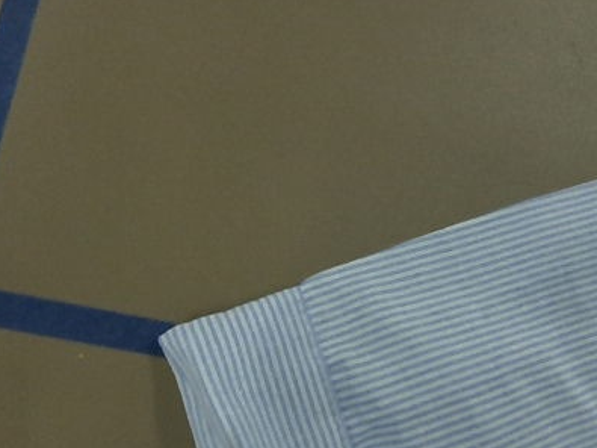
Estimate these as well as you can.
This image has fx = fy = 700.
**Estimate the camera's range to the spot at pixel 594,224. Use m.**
About 0.233 m from the camera.

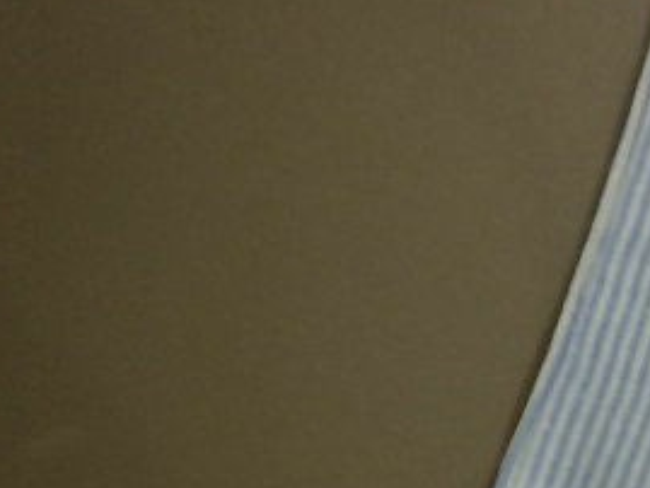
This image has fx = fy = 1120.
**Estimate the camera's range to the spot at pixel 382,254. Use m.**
About 0.159 m from the camera.

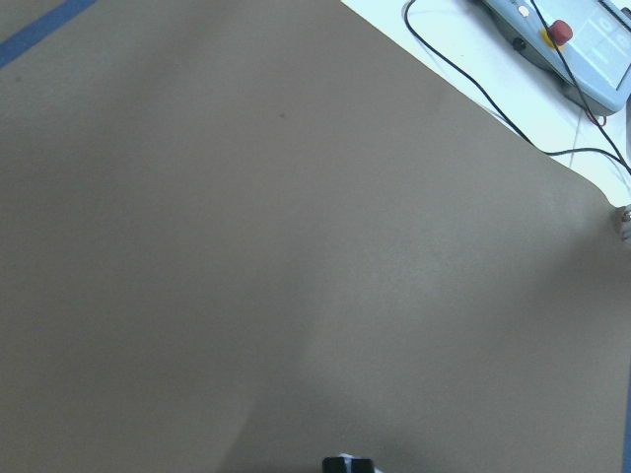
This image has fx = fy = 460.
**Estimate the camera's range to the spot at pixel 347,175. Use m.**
About 0.264 m from the camera.

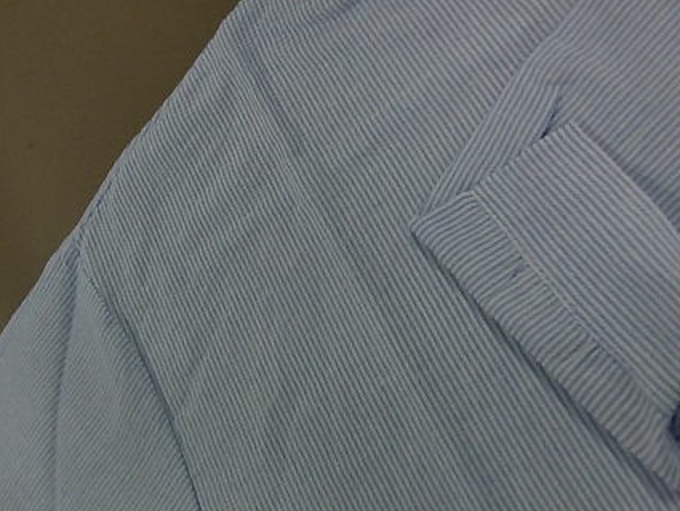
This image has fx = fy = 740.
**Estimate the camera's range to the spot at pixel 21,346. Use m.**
About 0.377 m from the camera.

